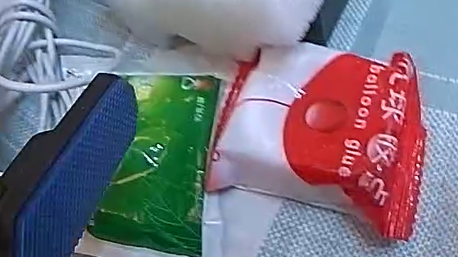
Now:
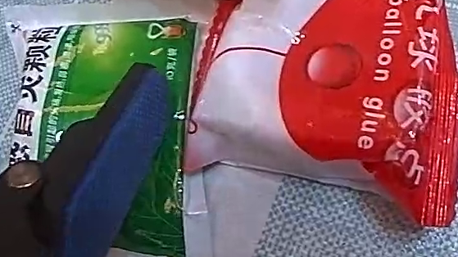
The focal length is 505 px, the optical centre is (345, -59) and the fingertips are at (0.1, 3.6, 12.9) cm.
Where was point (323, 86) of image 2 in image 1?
[317, 130]
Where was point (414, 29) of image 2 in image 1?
[387, 90]
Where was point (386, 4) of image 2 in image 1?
[367, 71]
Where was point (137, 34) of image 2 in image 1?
[173, 85]
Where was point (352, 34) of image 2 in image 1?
[341, 93]
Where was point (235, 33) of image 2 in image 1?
[252, 88]
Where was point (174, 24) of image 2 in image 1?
[203, 79]
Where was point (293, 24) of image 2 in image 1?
[297, 83]
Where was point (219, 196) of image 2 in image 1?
[232, 211]
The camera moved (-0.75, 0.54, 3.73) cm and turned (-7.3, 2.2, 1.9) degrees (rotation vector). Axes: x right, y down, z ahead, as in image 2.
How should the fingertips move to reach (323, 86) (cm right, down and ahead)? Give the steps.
In image 1: (317, 130)
Lens distortion: too large to triangulate
Depth ≈ 10.5 cm
Right of the camera = (x − centre x) × depth ÷ focal length = (323 − 345) × 10.5 ÷ 505 = -0.5 cm
Down from the camera = (y − centre y) × depth ÷ focal length = (86 − (-59)) × 10.5 ÷ 505 = 3.0 cm
From the fingertips = (right, down, depth) − fingertips = (-0.5, 3.0, 10.5) − (0.1, 3.6, 12.9) = (-0.6, -0.6, -2.4) cm
Between the fingers? maybe
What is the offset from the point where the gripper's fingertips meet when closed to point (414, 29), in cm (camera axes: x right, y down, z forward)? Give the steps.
In image 1: (387, 90)
Lens distortion: small
With the camera's turn undone = (387, 90) rotated by (7.3, -2.2, -1.9) degrees = (370, 21)
Parallax in x = 370 − 414 = -44 px
Pixels from centre = 370 − 345 = 25 px
Depth = (focal length × move right − pixels from centre × move ahead) ÷ parallax = (505 × (-0.75) − 25 × 3.73) ÷ (-44) = (-378.75 − 93.25) ÷ (-44) = -472 ÷ (-44) = 10.7 cm
Right of the camera = (x − centre x) × depth ÷ focal length = (414 − 345) × 10.7 ÷ 505 = 1.5 cm
Down from the camera = (y − centre y) × depth ÷ focal length = (29 − (-59)) × 10.7 ÷ 505 = 1.9 cm
From the fingertips = (right, down, depth) − fingertips = (1.5, 1.9, 10.7) − (0.1, 3.6, 12.9) = (1.4, -1.7, -2.2) cm
Between the fingers? no
